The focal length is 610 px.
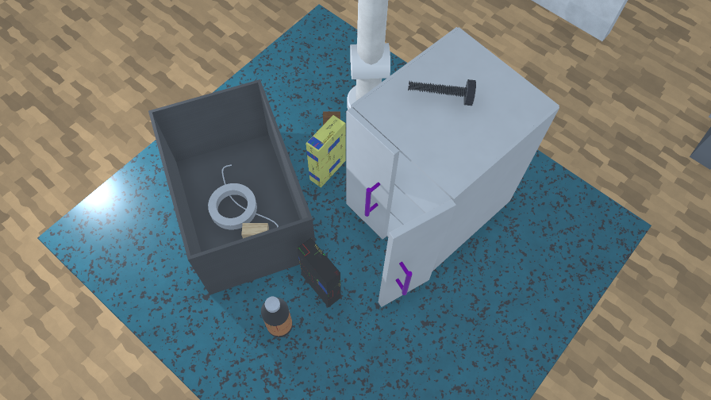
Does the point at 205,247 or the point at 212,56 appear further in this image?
the point at 212,56

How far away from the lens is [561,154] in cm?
237.6

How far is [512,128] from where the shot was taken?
114.2cm

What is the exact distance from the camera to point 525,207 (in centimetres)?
151.2

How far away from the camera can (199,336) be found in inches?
53.33

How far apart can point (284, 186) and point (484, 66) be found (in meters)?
0.59

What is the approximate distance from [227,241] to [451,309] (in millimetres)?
551

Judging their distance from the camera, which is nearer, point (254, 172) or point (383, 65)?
point (383, 65)

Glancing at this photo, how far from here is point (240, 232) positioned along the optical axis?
1.47m

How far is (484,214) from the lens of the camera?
1.40 m

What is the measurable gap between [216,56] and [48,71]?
69.3 cm

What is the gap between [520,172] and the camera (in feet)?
4.44

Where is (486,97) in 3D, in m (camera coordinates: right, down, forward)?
(0.254, -0.199, 1.175)

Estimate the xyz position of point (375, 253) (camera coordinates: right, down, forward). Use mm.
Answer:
(48, 128, 1450)

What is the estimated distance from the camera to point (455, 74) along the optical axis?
119.9 cm

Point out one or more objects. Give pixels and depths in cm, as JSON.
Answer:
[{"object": "block", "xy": [253, 228], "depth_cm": 143.5}, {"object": "box", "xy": [326, 151], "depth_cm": 141.5}, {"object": "bottle", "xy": [277, 317], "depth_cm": 124.7}]

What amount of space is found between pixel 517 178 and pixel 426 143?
35.4cm
